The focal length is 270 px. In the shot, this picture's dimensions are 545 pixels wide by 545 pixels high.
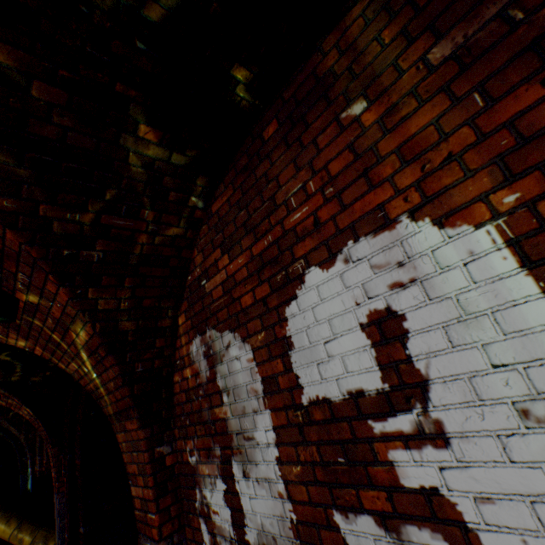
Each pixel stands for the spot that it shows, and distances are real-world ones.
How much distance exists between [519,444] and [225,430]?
1658 millimetres

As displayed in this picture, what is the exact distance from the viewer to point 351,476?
1.25 metres

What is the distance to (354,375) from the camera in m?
1.26

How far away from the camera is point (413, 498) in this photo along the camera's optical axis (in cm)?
106

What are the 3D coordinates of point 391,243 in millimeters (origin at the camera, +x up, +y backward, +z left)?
(122, -1169, -510)

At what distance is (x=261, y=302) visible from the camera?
1.74 metres

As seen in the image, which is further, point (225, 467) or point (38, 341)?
point (38, 341)

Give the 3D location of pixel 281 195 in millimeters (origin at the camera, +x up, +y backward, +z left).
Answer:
(467, -1651, -54)

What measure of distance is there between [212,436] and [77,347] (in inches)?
56.1

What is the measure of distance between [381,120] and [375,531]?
1.79 m

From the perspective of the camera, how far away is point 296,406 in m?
1.49

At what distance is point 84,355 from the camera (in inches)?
95.7

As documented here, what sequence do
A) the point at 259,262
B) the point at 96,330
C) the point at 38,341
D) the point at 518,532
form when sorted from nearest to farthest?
the point at 518,532
the point at 259,262
the point at 96,330
the point at 38,341

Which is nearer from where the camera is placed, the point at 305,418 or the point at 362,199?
the point at 362,199

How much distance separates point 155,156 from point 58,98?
20.7 inches

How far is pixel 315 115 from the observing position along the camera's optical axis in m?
1.49

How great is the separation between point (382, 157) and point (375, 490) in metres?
1.45

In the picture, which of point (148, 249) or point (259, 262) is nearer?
point (259, 262)

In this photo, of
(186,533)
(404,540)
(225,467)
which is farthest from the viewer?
(186,533)

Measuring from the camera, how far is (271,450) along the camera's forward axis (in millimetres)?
1612

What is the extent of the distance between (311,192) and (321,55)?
0.74m

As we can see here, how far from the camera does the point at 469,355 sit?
96 cm

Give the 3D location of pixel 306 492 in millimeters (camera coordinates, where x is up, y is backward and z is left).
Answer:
(-1149, -1422, -176)
